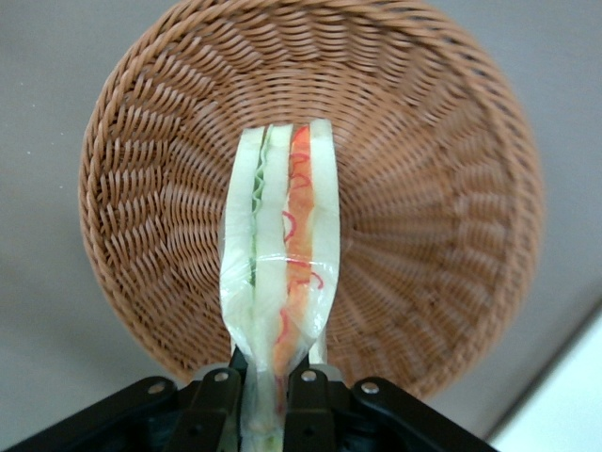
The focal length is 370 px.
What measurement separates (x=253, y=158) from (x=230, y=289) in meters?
0.07

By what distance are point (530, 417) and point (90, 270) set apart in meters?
0.40

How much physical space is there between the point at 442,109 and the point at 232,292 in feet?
0.54

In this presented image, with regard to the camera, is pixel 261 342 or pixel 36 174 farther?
pixel 36 174

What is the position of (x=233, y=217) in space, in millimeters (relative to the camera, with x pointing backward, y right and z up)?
(-171, -33, 6)

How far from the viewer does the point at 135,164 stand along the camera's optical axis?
0.26 meters

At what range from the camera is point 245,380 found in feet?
0.42

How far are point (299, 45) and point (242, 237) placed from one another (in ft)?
0.45

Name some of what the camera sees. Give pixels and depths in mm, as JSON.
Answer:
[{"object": "sandwich", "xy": [279, 274], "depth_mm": 156}]

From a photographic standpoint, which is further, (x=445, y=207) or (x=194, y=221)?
(x=194, y=221)

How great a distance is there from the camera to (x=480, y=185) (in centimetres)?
22.7

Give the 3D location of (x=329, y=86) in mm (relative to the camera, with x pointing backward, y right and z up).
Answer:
(-243, 17, 97)

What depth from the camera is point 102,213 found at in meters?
0.25

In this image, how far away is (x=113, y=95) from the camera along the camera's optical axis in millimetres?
217

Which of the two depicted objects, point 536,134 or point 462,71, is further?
point 536,134

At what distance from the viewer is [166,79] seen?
22.7 cm

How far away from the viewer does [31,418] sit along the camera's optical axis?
1.249ft

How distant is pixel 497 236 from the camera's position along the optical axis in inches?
8.80
